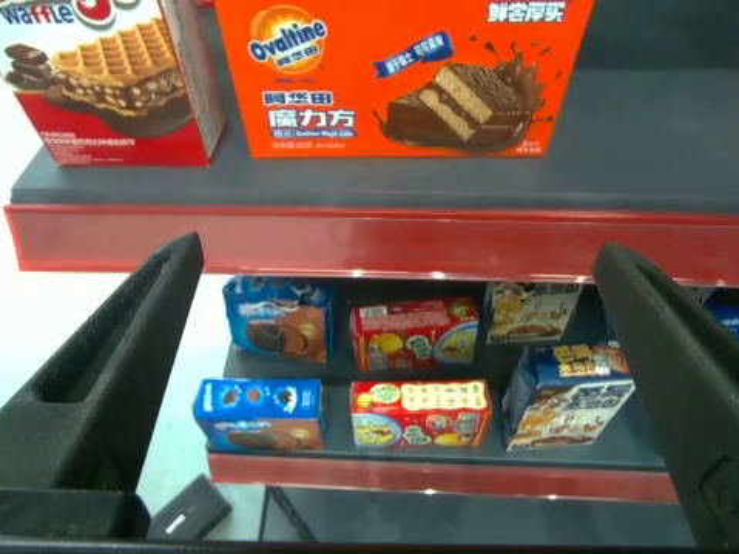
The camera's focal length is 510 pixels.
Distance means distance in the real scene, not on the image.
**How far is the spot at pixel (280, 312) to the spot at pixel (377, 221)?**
33.2 cm

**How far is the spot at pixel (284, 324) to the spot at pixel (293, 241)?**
32.9 cm

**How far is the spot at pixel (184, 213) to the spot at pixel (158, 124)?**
4.9 cm

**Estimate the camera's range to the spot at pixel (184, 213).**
27.4 cm

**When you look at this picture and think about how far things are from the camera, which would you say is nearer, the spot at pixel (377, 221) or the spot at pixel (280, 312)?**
the spot at pixel (377, 221)

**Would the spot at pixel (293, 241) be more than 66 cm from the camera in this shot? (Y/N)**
N

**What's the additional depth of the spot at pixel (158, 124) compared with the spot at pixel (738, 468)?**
19.1 cm

